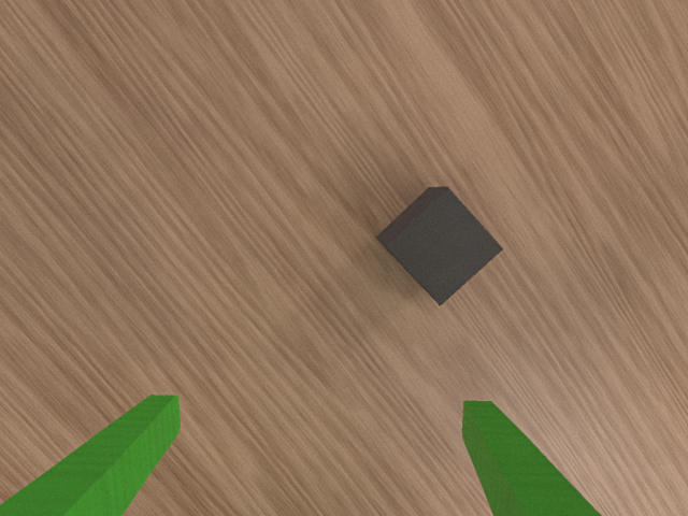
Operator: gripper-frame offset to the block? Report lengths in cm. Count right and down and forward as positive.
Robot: 3.3, -4.7, 0.9
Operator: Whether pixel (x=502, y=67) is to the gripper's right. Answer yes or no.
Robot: yes
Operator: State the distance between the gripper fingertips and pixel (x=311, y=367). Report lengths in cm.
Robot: 3.0
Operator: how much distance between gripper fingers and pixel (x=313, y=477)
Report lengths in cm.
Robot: 5.1
